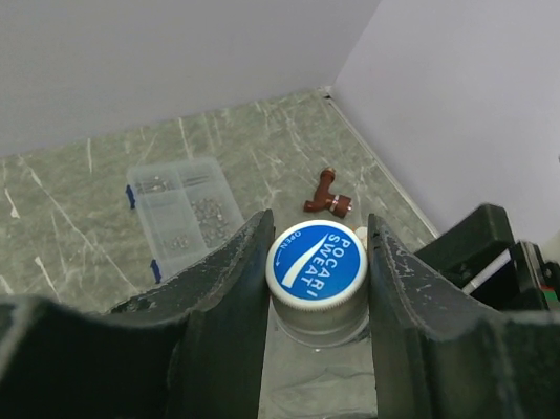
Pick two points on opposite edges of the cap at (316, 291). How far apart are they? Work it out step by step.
Real size ≈ 3.6 cm
Opposite edges: (316, 220), (316, 347)
Apparent size = 347 - 220 = 127 px
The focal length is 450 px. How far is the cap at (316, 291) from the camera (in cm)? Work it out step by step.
Depth = focal length · real size / apparent size = 450 · 3.6 / 127 = 12.8 cm
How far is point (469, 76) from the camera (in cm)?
80.5
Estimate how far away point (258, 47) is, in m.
0.773
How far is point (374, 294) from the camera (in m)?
0.118
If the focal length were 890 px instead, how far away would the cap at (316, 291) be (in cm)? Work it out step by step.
Depth = focal length · real size / apparent size = 890 · 3.6 / 127 = 25.2 cm
